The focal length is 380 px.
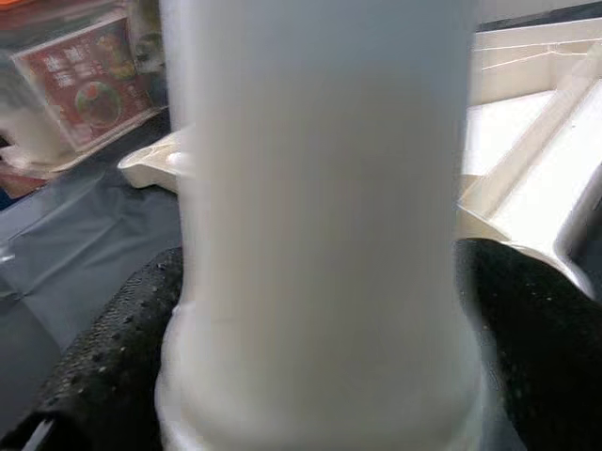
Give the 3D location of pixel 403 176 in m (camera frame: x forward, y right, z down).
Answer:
(0.060, 0.016, -0.008)

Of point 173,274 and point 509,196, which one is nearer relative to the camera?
point 173,274

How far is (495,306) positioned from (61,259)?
1.646ft

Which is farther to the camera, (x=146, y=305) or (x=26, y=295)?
(x=26, y=295)

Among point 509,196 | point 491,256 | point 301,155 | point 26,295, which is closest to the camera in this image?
point 301,155

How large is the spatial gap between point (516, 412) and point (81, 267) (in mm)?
461

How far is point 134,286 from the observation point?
0.234 ft

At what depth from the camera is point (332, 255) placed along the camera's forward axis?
61mm

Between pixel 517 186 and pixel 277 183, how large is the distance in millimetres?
233

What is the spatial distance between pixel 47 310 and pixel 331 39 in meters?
0.432

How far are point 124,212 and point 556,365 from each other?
52.0 centimetres

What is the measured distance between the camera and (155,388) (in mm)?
63

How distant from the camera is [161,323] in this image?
66 mm

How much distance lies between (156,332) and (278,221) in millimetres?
29

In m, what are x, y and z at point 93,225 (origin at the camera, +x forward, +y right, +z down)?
(0.498, -0.273, 0.001)

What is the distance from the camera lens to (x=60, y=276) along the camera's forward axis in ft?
1.395

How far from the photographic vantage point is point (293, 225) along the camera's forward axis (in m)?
0.060

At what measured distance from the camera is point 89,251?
0.448 m

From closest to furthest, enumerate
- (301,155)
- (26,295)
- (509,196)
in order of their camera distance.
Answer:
(301,155), (509,196), (26,295)

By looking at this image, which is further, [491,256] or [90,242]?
[90,242]

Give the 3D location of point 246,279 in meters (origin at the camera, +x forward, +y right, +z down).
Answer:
(0.063, -0.009, 0.009)

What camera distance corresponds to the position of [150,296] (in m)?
0.068

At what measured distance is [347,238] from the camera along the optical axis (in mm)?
60
